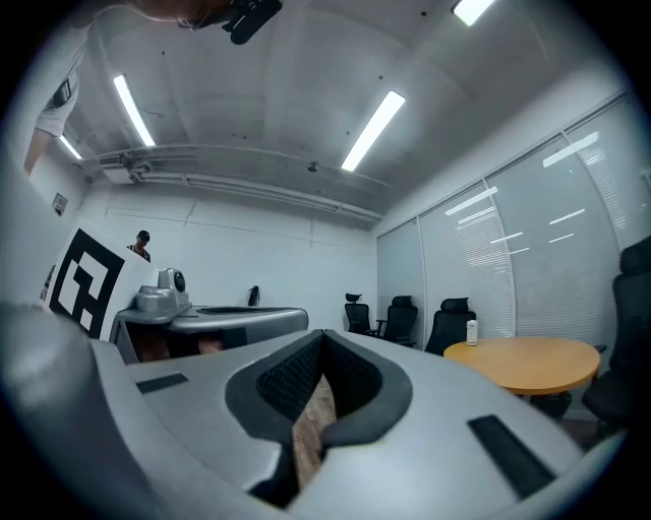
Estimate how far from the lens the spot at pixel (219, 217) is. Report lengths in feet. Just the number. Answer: 8.1
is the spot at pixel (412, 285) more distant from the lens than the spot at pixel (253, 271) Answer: no
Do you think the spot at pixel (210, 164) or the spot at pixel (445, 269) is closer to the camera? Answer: spot at pixel (445, 269)
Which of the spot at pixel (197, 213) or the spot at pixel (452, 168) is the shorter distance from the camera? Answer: spot at pixel (452, 168)
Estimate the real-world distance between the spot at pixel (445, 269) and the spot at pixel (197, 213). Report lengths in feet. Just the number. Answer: 13.4
